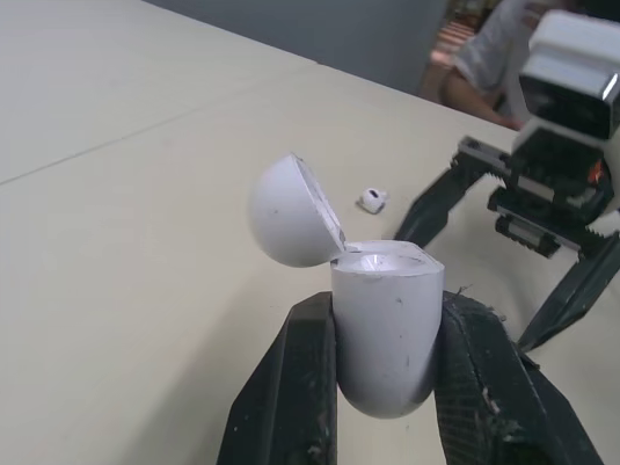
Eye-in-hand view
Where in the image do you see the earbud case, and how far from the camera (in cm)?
(385,340), 7.5 centimeters
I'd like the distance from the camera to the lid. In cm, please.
8.1 centimeters
